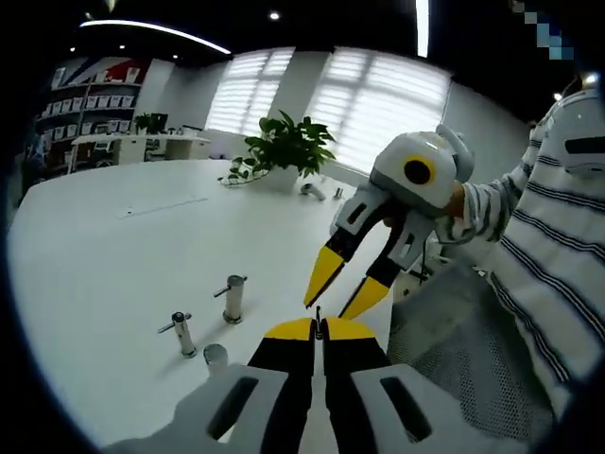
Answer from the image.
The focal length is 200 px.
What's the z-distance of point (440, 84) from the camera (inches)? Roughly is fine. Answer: 65 in.
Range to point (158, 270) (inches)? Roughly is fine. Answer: 9 in.
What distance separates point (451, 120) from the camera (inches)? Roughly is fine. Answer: 68 in.
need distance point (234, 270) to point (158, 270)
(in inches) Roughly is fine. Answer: 5 in.
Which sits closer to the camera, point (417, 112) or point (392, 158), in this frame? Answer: Point (392, 158).
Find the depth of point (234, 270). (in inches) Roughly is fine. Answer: 12 in.
